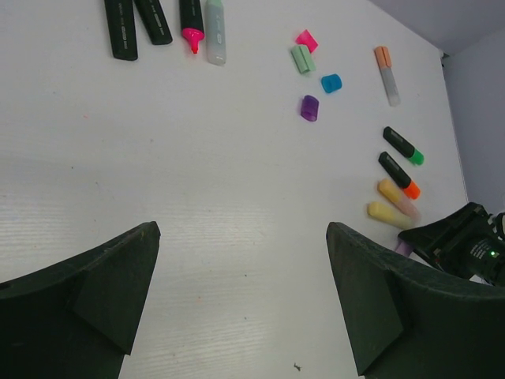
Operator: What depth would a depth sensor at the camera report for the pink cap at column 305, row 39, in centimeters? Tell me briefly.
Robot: Estimated at 46.1 centimeters.
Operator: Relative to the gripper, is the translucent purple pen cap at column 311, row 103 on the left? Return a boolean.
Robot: False
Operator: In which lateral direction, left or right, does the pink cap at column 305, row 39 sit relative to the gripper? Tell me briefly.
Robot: Pretty sure it's right.
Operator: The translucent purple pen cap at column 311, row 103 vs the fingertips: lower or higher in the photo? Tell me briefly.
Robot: In the photo, the translucent purple pen cap at column 311, row 103 appears higher than the fingertips.
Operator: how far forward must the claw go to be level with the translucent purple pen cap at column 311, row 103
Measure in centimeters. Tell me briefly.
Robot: 29.6 centimeters forward.
